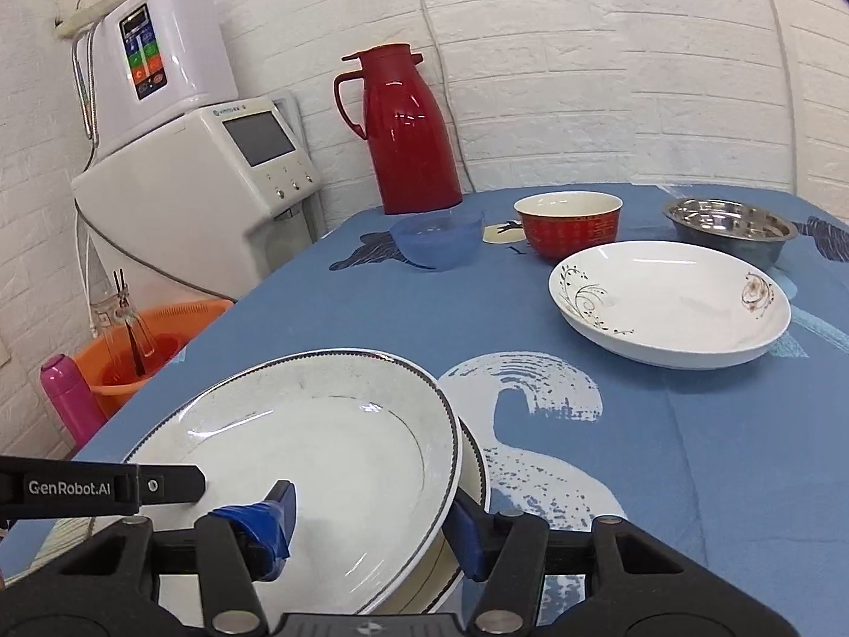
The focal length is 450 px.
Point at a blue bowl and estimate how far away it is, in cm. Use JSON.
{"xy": [436, 240], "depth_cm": 41.3}
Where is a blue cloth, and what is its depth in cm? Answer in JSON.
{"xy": [730, 463], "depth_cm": 16.1}
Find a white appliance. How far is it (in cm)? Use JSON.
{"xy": [202, 197], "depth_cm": 66.2}
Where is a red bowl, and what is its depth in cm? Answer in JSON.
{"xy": [563, 224], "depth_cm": 34.4}
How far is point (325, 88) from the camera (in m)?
0.72
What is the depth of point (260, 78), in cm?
73.2
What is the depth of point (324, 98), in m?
0.73
